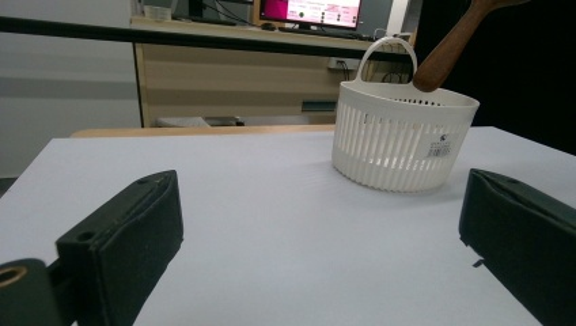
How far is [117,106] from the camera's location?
4.165 ft

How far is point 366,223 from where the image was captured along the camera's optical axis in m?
0.271

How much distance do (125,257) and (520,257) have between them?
0.094 metres

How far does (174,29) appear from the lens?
120.0cm

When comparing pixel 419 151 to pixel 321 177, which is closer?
pixel 419 151

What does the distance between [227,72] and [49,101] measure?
72.7 centimetres

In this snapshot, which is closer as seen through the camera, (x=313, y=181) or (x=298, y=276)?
(x=298, y=276)

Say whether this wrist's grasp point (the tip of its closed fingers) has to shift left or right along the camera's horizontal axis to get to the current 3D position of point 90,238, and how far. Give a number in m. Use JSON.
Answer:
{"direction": "left", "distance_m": 0.049}

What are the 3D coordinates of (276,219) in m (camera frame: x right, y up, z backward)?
(-0.011, -0.050, -0.263)

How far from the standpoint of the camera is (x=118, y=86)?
1.240 meters

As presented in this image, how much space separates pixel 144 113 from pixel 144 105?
37mm

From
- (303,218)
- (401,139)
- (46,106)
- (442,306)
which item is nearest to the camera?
(442,306)

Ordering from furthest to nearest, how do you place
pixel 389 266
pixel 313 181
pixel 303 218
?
pixel 313 181 > pixel 303 218 > pixel 389 266

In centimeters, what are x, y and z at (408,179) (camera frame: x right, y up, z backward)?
(13.0, -1.8, -32.0)

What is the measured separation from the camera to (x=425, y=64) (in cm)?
31.8

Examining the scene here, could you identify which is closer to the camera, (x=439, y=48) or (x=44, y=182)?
(x=44, y=182)

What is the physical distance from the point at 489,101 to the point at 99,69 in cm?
159.6

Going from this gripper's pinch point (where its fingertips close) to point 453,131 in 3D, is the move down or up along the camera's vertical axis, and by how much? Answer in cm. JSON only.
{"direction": "up", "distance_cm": 4.1}

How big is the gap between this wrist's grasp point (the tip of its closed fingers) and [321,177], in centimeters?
23.6

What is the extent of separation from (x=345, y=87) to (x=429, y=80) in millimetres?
89

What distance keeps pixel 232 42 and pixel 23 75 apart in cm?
80.8

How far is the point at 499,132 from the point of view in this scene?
2.031 feet

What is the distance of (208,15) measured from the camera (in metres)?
1.869

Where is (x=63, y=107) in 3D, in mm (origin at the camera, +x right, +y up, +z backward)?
(-918, 226, -1191)

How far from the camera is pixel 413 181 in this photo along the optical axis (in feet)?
1.054

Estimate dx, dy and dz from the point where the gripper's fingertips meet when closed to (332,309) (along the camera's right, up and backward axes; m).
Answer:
(0.018, -0.084, -0.071)

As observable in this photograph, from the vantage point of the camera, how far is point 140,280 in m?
0.069
